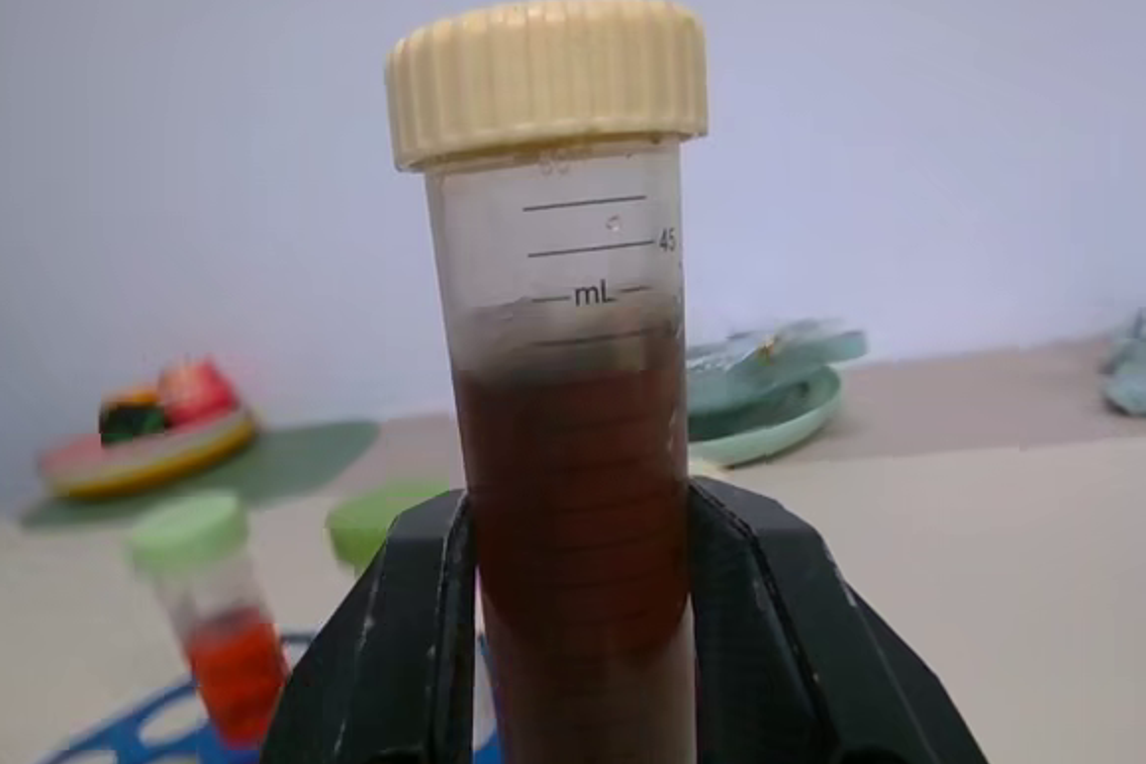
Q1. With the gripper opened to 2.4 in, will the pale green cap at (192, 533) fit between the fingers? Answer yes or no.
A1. yes

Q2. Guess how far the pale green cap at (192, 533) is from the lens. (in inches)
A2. ~9.0 in

